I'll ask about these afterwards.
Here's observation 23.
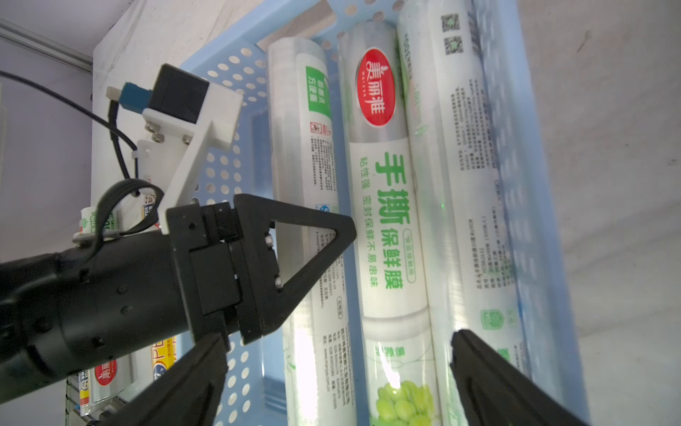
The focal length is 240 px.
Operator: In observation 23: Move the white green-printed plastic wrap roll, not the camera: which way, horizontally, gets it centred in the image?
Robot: Left
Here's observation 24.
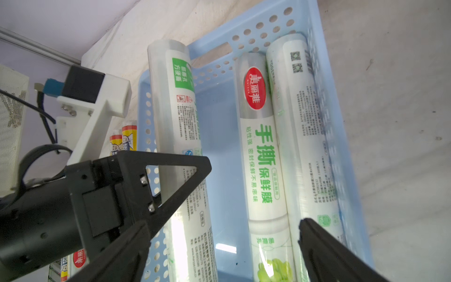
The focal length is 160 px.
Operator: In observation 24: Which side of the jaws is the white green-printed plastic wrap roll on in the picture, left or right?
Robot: Right
